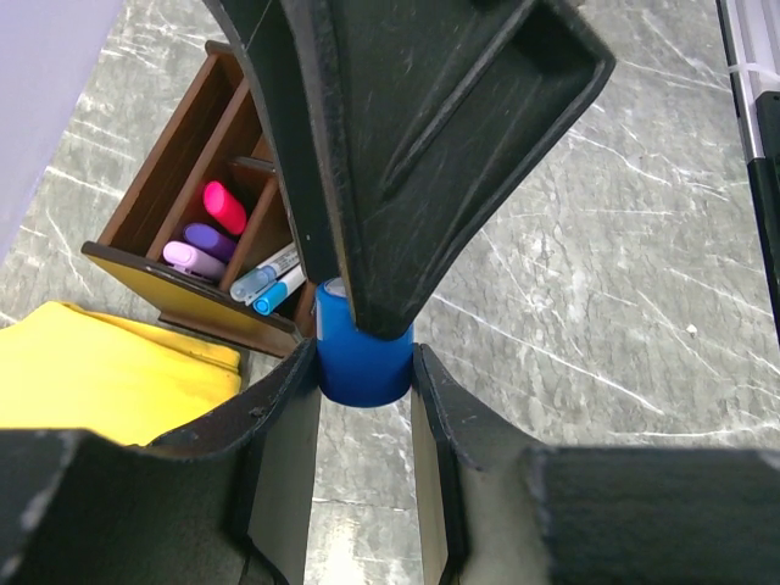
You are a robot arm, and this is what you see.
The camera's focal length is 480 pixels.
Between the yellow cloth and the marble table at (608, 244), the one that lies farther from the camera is the marble table.
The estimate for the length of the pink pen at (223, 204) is 3.8 centimetres.
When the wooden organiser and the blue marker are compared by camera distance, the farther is the wooden organiser.
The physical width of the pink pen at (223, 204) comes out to 2.2 centimetres.
